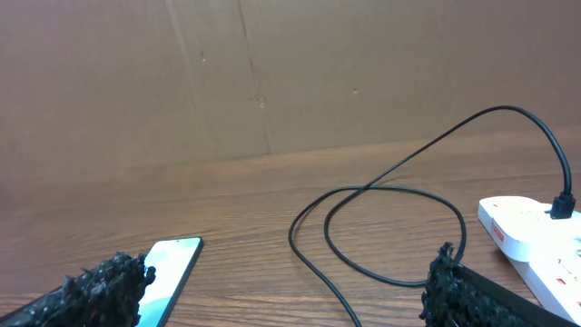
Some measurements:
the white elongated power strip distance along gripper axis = 13.5 centimetres
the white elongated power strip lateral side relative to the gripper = Right
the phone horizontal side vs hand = Left
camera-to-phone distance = 39.5 centimetres
